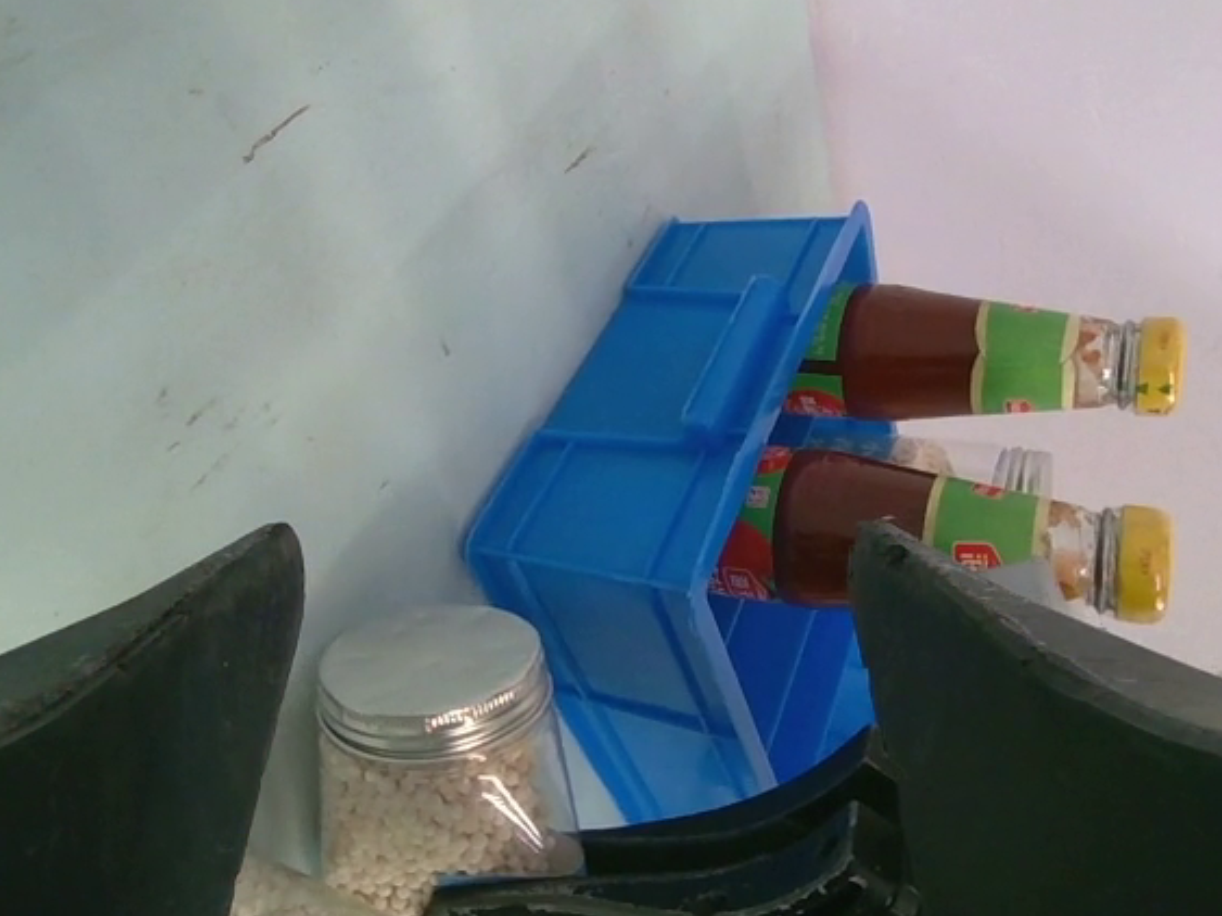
Q: What distance separates the blue plastic divided tray from the camera? A rough figure will do. Say it as you would aloud.
A: twenty-eight centimetres
Q: Can the hand, opened 3 centimetres, get around the silver-lidded jar at (441, 760)?
A: no
Q: What is the depth value of the silver-lidded jar at (441, 760)? A rough figure will do. Say it as you would aloud.
A: twenty-two centimetres
Q: Say how far the silver-lidded jar at (441, 760) is from the blue plastic divided tray at (710, 684). A rough figure will do. Say it as you would aloud.
A: nine centimetres
